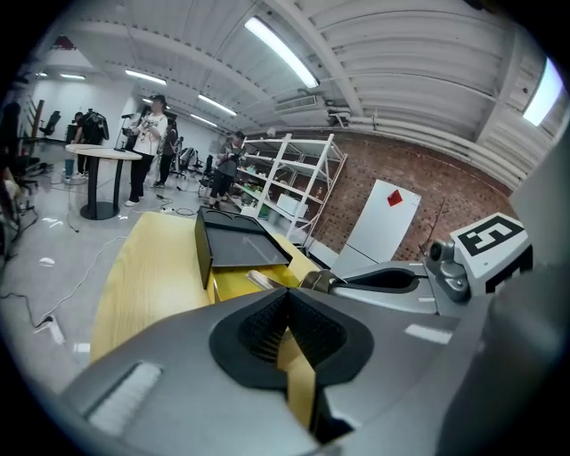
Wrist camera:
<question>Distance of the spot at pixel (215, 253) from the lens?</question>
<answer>About 1.1 ft.</answer>
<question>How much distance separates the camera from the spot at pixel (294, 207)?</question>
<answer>About 9.7 ft.</answer>
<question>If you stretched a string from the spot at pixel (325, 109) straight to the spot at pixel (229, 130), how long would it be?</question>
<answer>About 22.9 ft.</answer>
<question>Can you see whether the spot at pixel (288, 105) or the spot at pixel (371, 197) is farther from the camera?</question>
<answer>The spot at pixel (288, 105).</answer>
